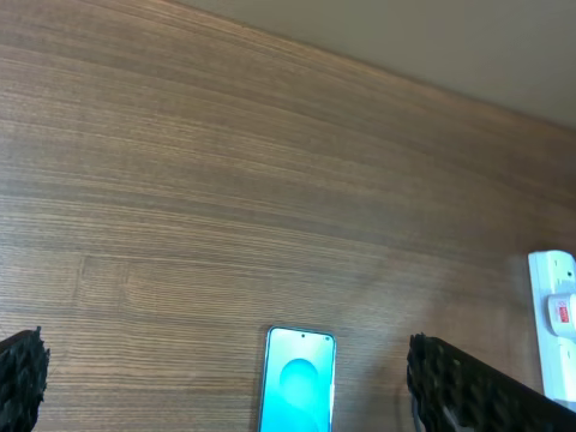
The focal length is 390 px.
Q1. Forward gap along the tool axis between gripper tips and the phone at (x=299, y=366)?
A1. 19.1 centimetres

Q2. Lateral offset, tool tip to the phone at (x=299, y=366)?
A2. right 6.0 centimetres

